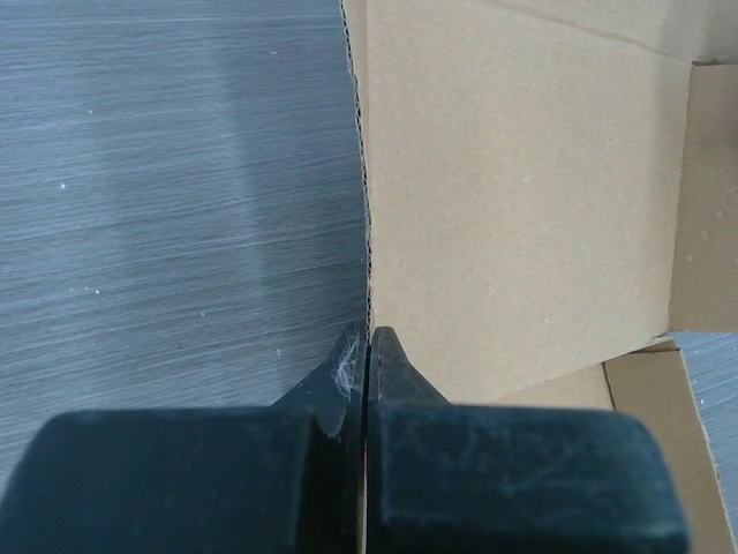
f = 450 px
Q1. For this image, determine the depth of the spot at pixel (664,357). Measure in inches.
A1. 12.2 in

Q2. From this vantage point, how far off is the spot at pixel (432,239), in inches?
A2. 9.0 in

Q3. I'm trying to tell which is farther from the camera, the spot at pixel (65,485) or the spot at pixel (212,261).
A3. The spot at pixel (212,261)

